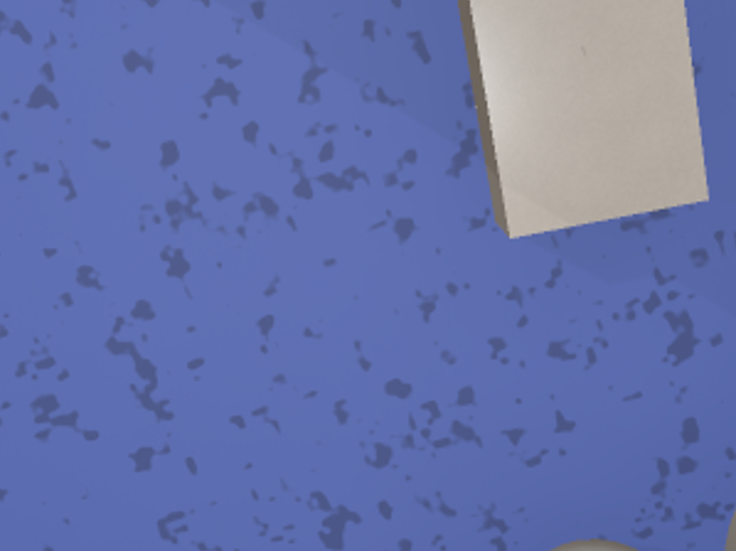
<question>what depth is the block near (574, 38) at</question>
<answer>18cm</answer>
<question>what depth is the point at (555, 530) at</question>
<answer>22cm</answer>
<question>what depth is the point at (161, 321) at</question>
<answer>21cm</answer>
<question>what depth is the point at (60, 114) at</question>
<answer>21cm</answer>
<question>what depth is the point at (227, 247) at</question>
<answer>21cm</answer>
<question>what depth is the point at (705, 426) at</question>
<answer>22cm</answer>
